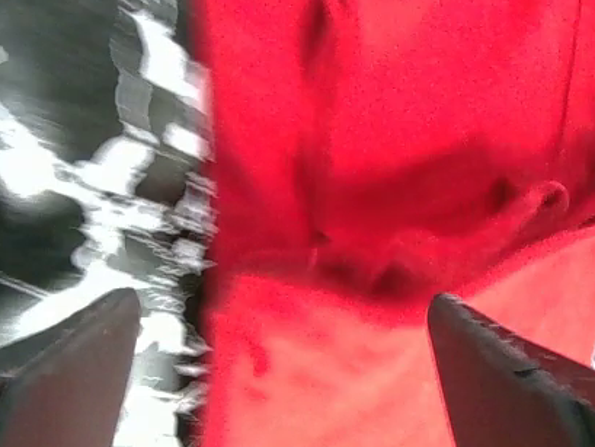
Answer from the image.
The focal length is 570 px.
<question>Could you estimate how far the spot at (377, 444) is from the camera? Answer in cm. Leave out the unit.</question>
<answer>23.3</answer>
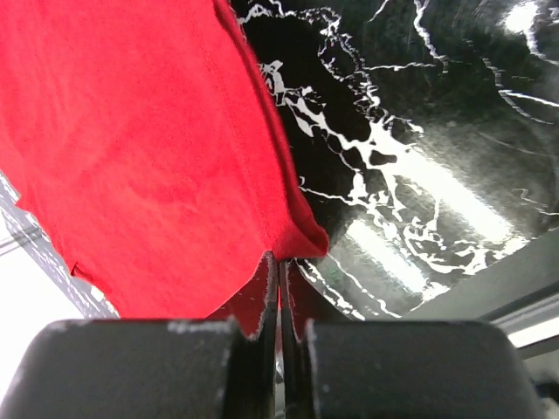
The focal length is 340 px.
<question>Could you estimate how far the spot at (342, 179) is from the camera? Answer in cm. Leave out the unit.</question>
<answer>22.8</answer>
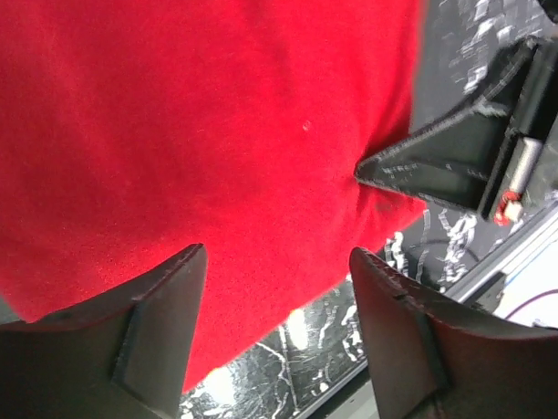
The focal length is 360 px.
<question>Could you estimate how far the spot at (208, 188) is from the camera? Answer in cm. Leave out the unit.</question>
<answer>19.1</answer>
